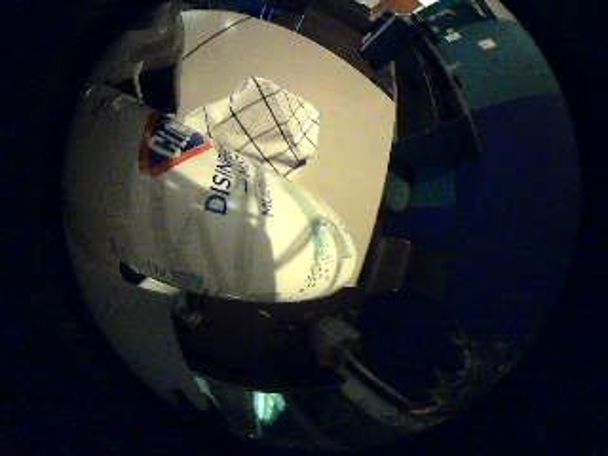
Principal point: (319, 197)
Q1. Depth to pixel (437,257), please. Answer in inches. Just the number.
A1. 34.3

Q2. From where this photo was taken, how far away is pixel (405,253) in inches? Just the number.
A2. 42.2

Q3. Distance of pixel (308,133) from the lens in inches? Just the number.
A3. 12.5

